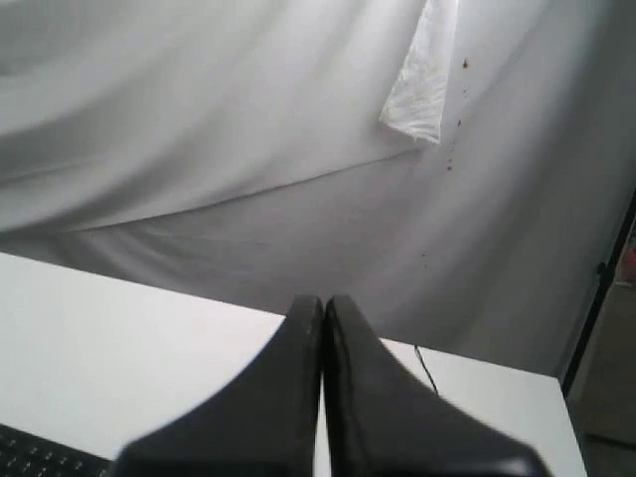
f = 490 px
pixel <449, 60> depth estimate	1.10 meters
d(pixel <554, 151>, pixel <449, 60>)	0.34 meters
pixel <171, 366> depth estimate	0.71 meters
measured depth of pixel <554, 151>	1.17 meters
farther object (pixel <408, 179> | pixel <103, 346>)	pixel <408, 179>
measured depth of pixel <266, 244>	1.41 meters
